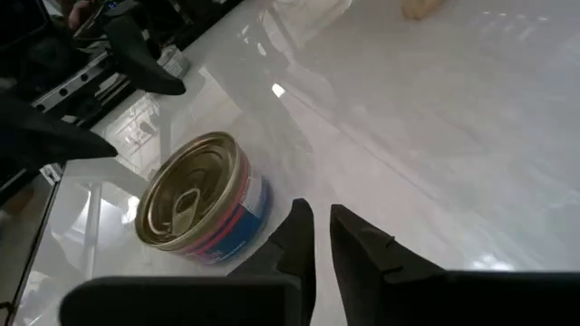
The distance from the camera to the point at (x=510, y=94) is 154 millimetres.
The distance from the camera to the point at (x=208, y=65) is 437 millimetres.
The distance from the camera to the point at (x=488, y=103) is 158 millimetres.
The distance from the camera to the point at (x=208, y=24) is 555 millimetres.
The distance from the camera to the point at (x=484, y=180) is 135 millimetres.
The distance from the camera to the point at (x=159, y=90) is 237 millimetres.
